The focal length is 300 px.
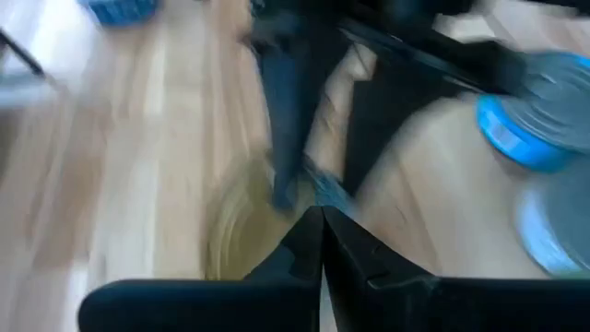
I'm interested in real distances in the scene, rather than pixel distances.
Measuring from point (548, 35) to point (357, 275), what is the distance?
32.8 cm

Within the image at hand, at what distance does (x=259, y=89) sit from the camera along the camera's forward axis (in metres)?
0.255

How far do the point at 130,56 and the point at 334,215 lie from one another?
0.280 meters

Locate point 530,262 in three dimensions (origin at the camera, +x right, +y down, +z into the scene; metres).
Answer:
(0.144, 0.058, 0.182)

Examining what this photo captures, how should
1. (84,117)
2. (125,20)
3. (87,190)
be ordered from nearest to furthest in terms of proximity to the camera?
(87,190), (84,117), (125,20)

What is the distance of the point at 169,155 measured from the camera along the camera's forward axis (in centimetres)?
23.0

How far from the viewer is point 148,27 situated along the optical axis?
0.985 ft

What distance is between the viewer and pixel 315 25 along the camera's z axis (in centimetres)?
10.5

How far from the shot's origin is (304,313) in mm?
36

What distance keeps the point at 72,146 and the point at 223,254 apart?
159 millimetres

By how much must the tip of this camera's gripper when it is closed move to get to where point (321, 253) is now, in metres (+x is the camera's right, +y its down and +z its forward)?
(-0.004, 0.001, -0.039)

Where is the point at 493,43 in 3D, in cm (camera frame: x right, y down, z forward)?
(9.0, -5.7, 13.5)

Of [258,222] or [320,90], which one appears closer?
[320,90]

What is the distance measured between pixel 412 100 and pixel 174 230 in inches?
6.63

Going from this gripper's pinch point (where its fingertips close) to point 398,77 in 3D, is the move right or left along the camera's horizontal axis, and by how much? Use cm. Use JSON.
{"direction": "right", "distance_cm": 3.5}

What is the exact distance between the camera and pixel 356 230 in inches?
3.27

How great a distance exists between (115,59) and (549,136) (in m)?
0.354

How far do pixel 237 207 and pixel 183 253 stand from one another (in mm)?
46

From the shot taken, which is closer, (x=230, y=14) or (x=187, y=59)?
(x=187, y=59)

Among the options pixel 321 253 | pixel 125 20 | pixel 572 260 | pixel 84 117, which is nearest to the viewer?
pixel 321 253

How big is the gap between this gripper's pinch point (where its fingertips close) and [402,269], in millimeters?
50

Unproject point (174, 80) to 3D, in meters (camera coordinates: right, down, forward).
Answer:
(-0.109, -0.079, 0.265)

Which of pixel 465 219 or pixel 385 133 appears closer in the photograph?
pixel 385 133

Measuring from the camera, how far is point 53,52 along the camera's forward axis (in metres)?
0.290

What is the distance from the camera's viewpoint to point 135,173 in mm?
225

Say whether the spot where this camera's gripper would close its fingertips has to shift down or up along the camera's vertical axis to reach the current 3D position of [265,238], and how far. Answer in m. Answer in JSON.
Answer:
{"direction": "down", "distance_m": 0.027}

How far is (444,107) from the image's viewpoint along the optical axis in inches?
9.35
